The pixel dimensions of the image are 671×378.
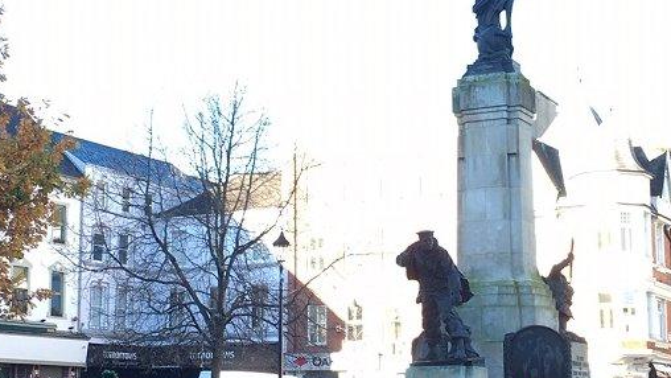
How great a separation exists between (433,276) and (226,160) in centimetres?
2012

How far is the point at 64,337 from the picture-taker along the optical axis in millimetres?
58802

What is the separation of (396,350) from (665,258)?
1529 centimetres

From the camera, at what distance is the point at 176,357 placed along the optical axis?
45.0 m

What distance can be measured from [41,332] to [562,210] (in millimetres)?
25573

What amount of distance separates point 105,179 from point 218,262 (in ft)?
22.0

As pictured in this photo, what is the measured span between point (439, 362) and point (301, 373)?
1680 inches

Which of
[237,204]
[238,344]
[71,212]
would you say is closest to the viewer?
[237,204]

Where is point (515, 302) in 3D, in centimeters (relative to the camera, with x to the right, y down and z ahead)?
(298, 187, 2062)

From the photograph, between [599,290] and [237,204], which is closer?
[237,204]

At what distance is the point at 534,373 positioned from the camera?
20.2 m

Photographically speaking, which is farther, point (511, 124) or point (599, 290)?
point (599, 290)

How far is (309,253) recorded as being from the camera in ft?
202

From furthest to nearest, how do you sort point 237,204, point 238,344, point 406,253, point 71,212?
1. point 71,212
2. point 238,344
3. point 237,204
4. point 406,253

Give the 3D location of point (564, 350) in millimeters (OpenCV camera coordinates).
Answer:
(3745, 2646, 20366)

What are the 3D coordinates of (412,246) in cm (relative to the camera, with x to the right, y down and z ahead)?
(121, 90, 1957)

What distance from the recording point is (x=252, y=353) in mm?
59760

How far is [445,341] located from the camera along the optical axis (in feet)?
64.8

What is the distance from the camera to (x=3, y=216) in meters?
21.4

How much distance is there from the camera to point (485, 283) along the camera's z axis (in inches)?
822

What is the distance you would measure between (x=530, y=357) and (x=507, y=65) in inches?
200

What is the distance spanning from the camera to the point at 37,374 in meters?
57.5

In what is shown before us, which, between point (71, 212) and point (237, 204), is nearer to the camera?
point (237, 204)
